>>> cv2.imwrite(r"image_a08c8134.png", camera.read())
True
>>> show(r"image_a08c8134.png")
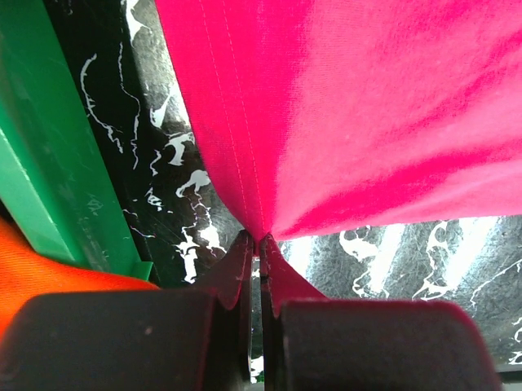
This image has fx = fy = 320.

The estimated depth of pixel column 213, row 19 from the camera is 10.8 cm.
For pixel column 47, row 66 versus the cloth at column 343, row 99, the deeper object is the cloth at column 343, row 99.
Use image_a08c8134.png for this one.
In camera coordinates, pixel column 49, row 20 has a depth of 10.3 cm.
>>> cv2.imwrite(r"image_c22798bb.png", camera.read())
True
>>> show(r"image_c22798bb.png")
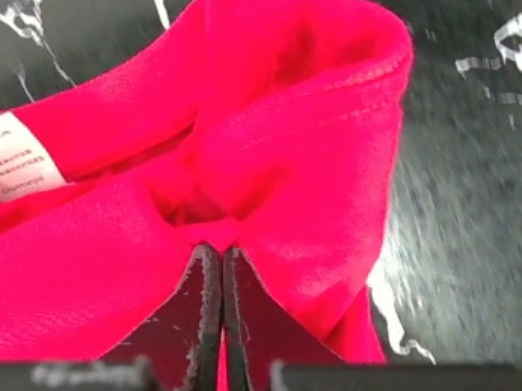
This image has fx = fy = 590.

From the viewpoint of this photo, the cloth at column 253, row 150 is 14.7 cm away.
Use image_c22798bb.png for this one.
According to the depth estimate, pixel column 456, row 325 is 19.4 cm from the camera.
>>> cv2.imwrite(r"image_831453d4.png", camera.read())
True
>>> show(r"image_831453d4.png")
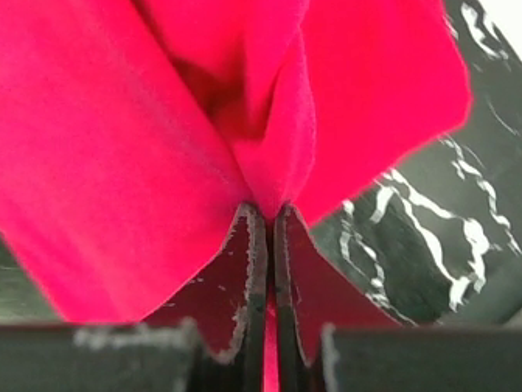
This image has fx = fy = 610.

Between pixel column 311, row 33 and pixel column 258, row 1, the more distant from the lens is pixel column 311, row 33.
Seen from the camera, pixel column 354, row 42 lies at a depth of 32.6 cm.
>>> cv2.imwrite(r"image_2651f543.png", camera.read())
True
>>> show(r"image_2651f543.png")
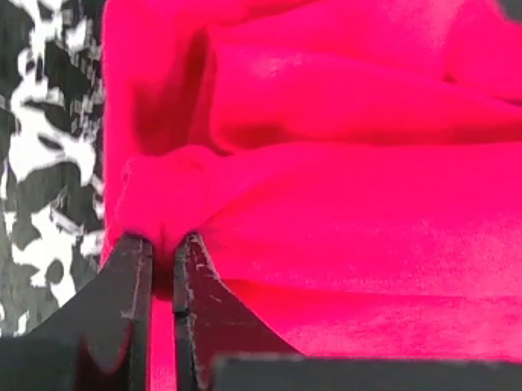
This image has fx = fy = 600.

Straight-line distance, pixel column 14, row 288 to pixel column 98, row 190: 4.3 cm.
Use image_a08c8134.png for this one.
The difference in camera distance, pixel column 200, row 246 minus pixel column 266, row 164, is 4.0 cm.
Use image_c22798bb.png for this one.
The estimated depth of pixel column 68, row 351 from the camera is 15.8 cm.
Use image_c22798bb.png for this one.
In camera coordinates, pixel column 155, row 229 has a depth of 15.6 cm.
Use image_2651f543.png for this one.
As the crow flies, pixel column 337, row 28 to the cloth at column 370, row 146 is 3.8 cm.
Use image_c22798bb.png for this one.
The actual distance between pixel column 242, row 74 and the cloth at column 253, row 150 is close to 2.2 cm.
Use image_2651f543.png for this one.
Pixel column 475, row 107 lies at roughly 19.4 cm from the camera.
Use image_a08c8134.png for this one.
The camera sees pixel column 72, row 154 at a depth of 10.3 cm.
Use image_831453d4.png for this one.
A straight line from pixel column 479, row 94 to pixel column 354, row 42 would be 9.5 cm long.
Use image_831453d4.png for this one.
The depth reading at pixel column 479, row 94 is 36.7 cm.
